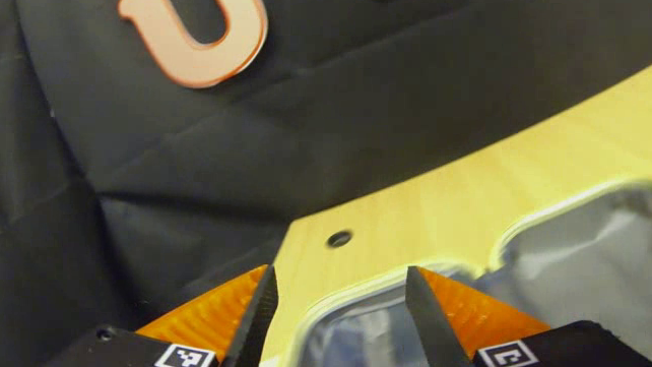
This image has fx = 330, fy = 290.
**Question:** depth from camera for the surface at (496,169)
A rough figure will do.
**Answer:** About 555 mm

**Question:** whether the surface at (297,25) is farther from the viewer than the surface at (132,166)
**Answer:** No

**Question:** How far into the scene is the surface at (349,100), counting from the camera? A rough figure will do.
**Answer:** About 586 mm

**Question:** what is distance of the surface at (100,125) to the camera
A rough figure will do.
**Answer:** About 636 mm

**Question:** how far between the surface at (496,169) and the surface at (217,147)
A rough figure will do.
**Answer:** About 564 mm

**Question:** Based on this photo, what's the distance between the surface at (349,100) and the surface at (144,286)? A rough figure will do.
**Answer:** About 698 mm

